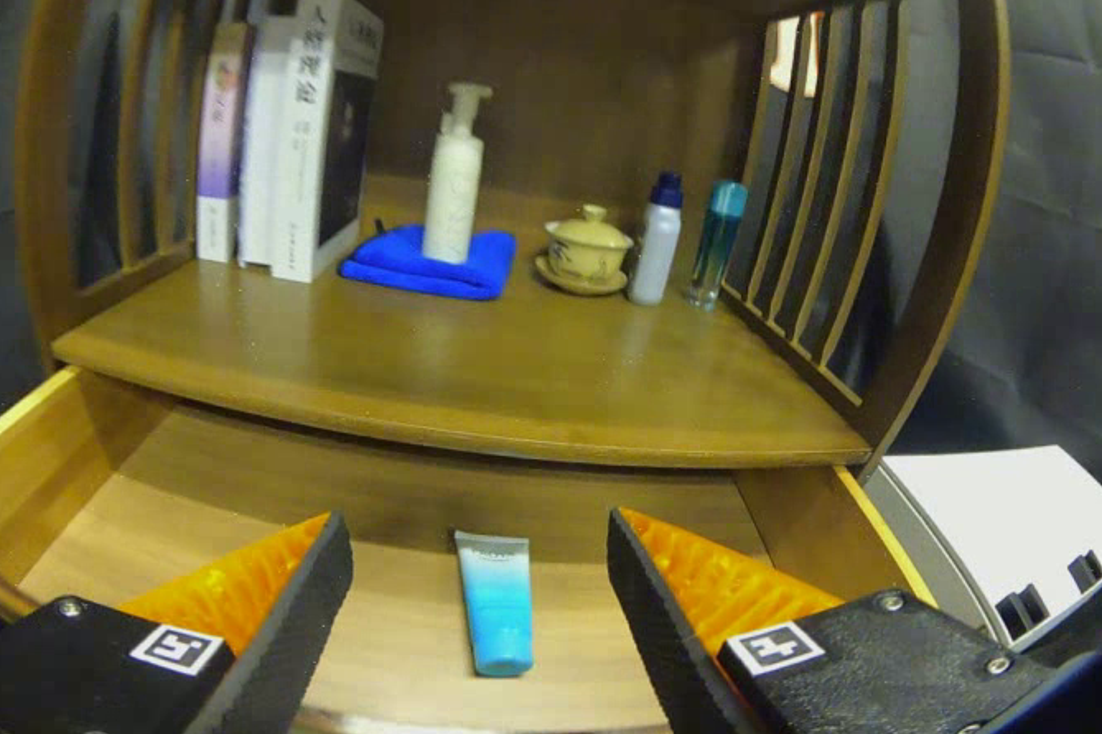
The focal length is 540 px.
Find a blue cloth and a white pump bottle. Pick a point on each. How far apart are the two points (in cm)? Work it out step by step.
Blue cloth: at (386, 262), depth: about 44.8 cm
White pump bottle: at (458, 147), depth: about 45.1 cm
Difference across the image: about 13.0 cm
Depth difference = 45.1 - 44.8 = 0.3 cm
Distance = sqrt(difference across the image^2 + depth difference^2) = sqrt(13.0^2 + 0.3^2) = 13.0 cm
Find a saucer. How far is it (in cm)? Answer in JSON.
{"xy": [575, 287], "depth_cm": 48.1}
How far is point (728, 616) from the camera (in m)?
0.081
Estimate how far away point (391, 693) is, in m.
0.198
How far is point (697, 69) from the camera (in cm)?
50.8
